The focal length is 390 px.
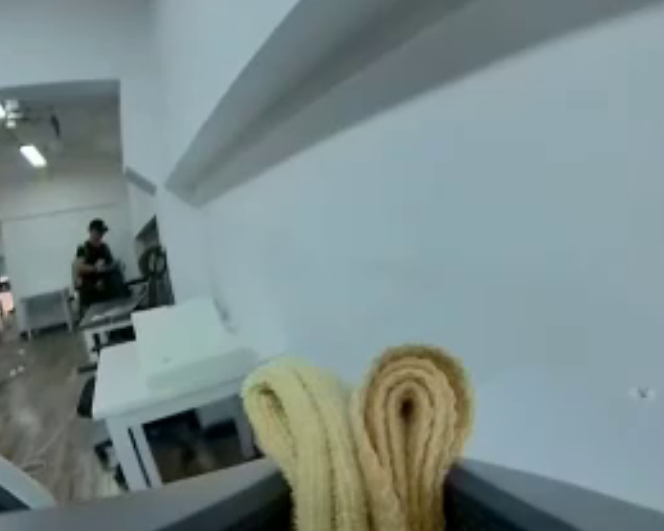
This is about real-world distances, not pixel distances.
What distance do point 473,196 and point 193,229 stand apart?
1970mm

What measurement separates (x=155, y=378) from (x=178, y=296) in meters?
1.121

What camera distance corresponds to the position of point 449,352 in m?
0.600

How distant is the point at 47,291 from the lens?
5506 mm

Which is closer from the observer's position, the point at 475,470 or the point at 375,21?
the point at 475,470

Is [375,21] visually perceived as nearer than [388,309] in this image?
Yes

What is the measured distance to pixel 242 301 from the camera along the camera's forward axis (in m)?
1.650

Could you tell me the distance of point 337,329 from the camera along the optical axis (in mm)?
936

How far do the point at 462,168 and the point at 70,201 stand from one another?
6.667 m

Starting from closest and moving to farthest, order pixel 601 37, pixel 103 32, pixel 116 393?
pixel 601 37 → pixel 116 393 → pixel 103 32

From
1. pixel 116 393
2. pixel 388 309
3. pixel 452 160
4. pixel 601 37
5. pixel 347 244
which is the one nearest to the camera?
pixel 601 37

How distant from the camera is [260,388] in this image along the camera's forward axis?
96 millimetres

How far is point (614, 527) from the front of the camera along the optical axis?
0.179 feet

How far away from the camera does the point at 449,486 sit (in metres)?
0.080

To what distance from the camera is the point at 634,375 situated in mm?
341

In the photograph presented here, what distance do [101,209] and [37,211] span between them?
40.55 inches

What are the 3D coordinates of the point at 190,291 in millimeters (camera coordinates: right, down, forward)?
(-818, 145, 2205)

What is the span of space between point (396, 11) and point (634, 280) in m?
0.533

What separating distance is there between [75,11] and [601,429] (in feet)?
9.887

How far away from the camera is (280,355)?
1.272 metres

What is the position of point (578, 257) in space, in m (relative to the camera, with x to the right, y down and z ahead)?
(0.281, -0.010, 0.390)

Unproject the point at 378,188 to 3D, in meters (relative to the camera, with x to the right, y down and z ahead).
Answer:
(0.084, -0.143, 0.701)

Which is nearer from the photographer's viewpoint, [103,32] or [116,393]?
[116,393]
